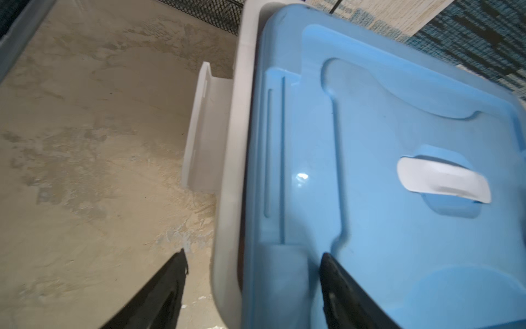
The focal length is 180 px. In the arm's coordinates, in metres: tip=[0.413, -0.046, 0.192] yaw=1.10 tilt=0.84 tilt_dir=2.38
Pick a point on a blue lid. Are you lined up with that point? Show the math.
Blue lid: at (357, 103)
Going straight down, the gripper lands at: (250, 265)
Error right in the picture: about 0.078 m
Error up in the picture: about 0.097 m
Picture right, in the arm's axes = (cos(yaw), sin(yaw)) = (cos(1.10), sin(1.10)) = (0.454, 0.891)
Picture up, in the arm's axes = (-sin(yaw), cos(yaw)) = (-0.891, 0.454)
Move = error right * picture right + error up * picture up = 0.078 * (0.454, 0.891) + 0.097 * (-0.891, 0.454) = (-0.051, 0.114) m
Target = tip + move = (0.413, -0.046) + (-0.051, 0.114) = (0.362, 0.068) m
Distance to move = sqrt((-0.051)^2 + 0.114^2) = 0.125 m
Lined up (within 0.02 m)? 0.125 >= 0.02, so no
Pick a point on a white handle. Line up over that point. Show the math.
White handle: at (424, 176)
Going straight down, the gripper lands at: (250, 265)
Error right in the picture: about 0.133 m
Error up in the picture: about 0.050 m
Picture right, in the arm's axes = (cos(yaw), sin(yaw)) = (cos(1.10), sin(1.10)) = (0.454, 0.891)
Picture up, in the arm's axes = (-sin(yaw), cos(yaw)) = (-0.891, 0.454)
Move = error right * picture right + error up * picture up = 0.133 * (0.454, 0.891) + 0.050 * (-0.891, 0.454) = (0.016, 0.141) m
Target = tip + move = (0.413, -0.046) + (0.016, 0.141) = (0.429, 0.095) m
Distance to move = sqrt(0.016^2 + 0.141^2) = 0.142 m
Lined up before moving (within 0.02 m)? 0.142 >= 0.02, so no
